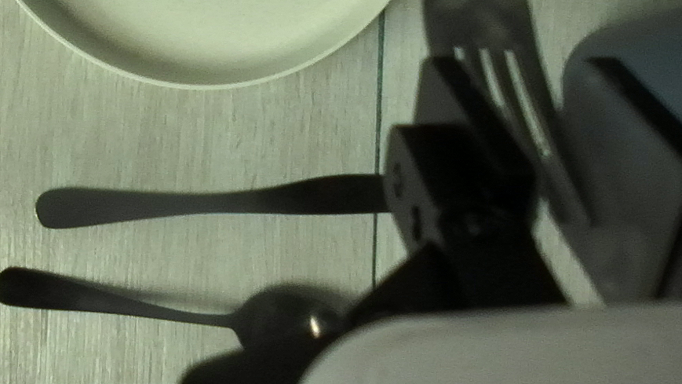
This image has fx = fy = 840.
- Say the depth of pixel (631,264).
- 14.6 centimetres.
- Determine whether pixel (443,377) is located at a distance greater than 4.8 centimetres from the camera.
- Yes.
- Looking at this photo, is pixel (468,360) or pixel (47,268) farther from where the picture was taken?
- Pixel (47,268).
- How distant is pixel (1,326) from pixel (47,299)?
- 2.8 centimetres.
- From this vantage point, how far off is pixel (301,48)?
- 45.7 centimetres.
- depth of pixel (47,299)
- 43.8 centimetres.
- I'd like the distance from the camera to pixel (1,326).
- 43.5 centimetres.
